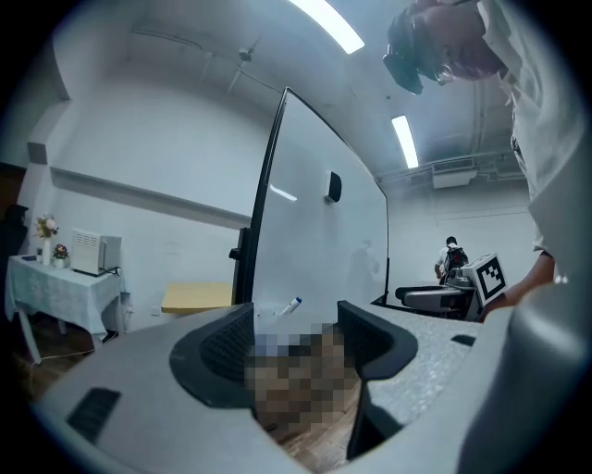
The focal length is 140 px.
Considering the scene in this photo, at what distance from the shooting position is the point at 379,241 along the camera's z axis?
92.6 centimetres

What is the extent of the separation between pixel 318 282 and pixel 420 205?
12.701 ft

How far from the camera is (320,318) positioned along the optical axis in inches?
16.86

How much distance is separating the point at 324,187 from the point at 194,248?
4.490 ft

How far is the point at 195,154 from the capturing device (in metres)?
1.125

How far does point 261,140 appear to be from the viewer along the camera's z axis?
1644 mm

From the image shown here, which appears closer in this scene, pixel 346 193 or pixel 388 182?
pixel 346 193

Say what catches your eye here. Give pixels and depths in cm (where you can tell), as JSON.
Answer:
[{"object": "yellow table", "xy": [196, 299], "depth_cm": 80.1}, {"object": "person", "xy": [450, 254]}, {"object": "whiteboard", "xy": [324, 241], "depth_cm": 46.0}, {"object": "microwave", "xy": [91, 252]}]

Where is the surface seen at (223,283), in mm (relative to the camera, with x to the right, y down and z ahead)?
(-792, 494, 1318)

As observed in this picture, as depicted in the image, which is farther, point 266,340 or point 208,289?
point 208,289

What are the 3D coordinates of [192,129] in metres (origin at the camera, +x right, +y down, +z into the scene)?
(-1.146, -1.160, 1.066)

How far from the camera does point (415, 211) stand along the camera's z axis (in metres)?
2.854

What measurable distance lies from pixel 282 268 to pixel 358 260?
455mm

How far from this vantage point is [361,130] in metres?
2.003

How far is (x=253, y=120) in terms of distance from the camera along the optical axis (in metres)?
1.554

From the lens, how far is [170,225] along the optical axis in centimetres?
104.9

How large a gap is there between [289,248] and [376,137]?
293.2 centimetres

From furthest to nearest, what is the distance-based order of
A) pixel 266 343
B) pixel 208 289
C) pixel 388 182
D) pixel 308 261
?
pixel 388 182 > pixel 208 289 > pixel 308 261 > pixel 266 343
